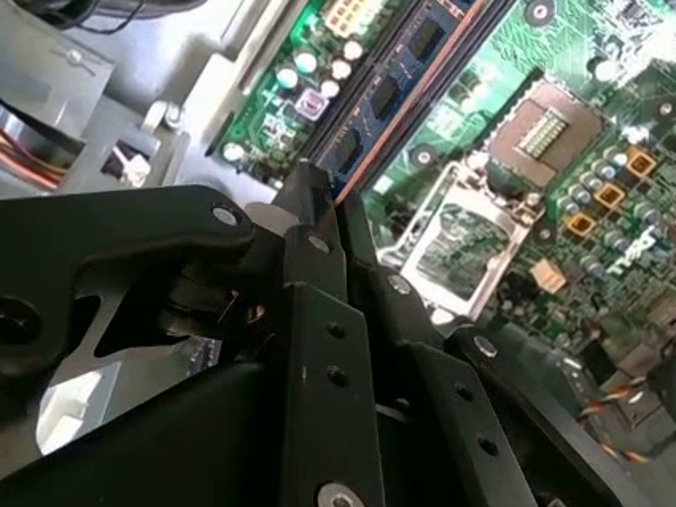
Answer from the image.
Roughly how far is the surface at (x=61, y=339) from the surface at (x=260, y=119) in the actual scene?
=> 212 mm
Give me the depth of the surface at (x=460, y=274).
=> 321 mm
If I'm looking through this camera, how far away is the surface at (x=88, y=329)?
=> 90 mm
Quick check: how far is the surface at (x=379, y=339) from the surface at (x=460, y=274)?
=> 217 mm
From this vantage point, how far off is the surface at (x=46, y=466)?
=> 60 mm
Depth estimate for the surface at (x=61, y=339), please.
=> 67 mm
